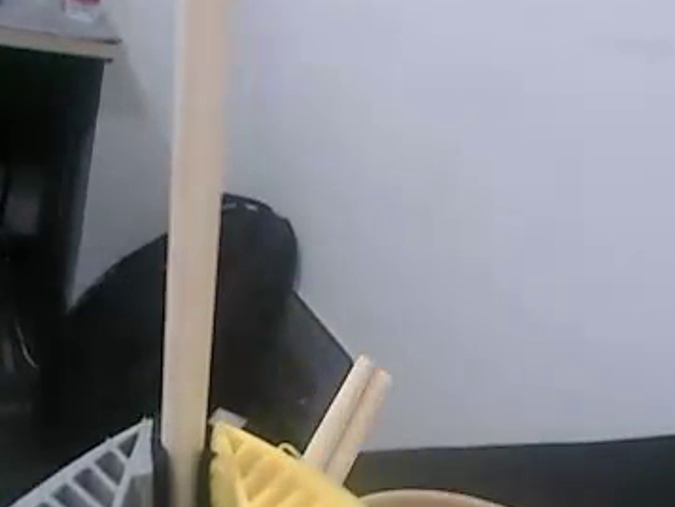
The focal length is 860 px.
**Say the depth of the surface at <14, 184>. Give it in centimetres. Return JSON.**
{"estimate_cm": 159.2}

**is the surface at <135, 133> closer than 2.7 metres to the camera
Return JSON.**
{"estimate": true}

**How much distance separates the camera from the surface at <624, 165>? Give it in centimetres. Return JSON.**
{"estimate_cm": 85.1}

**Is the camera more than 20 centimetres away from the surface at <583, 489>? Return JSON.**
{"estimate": true}

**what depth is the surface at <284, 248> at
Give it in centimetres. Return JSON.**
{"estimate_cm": 126.2}

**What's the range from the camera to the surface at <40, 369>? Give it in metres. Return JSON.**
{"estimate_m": 1.501}

